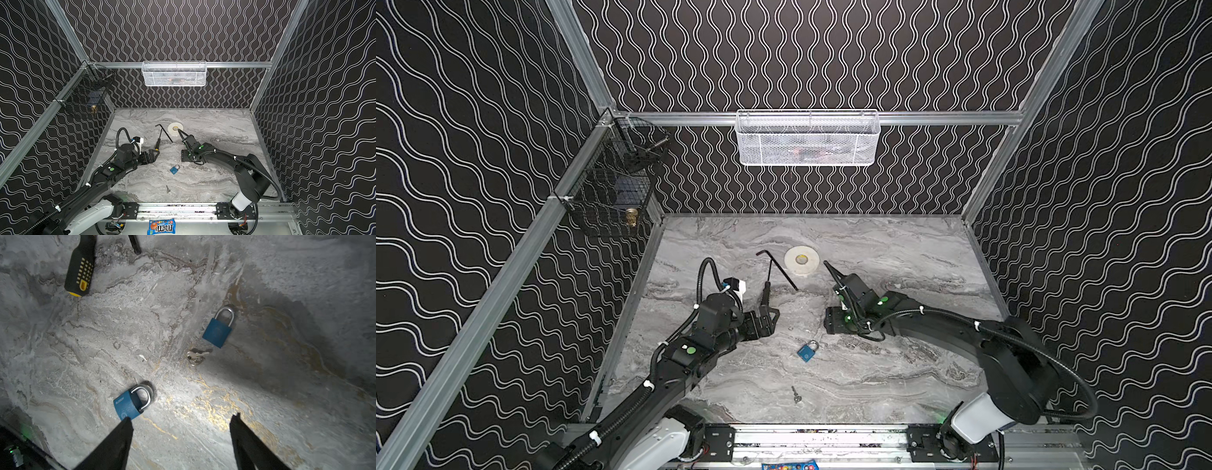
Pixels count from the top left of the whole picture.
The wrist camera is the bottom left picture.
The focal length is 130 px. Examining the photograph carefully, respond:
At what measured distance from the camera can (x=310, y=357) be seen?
0.420ft

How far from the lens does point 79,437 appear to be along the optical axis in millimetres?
240

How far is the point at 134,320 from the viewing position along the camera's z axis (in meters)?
0.19

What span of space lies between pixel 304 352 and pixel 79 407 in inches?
13.44

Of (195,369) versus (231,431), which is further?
(195,369)

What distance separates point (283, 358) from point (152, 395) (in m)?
0.16

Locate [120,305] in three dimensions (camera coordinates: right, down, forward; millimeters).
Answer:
(-93, -63, 201)

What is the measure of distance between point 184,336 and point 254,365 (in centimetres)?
8.7

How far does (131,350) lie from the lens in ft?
0.65

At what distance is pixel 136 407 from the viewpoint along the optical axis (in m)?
0.18

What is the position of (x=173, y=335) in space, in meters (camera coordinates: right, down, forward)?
(-0.010, -0.017, 0.175)

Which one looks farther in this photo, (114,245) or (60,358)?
(60,358)

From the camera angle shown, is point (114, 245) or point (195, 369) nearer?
point (195, 369)

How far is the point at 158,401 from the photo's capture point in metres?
0.18

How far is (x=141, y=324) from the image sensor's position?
191 mm

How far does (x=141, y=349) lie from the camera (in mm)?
192

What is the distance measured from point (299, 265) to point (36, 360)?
0.46 meters

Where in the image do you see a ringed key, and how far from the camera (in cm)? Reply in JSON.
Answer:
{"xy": [196, 355], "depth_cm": 16.5}
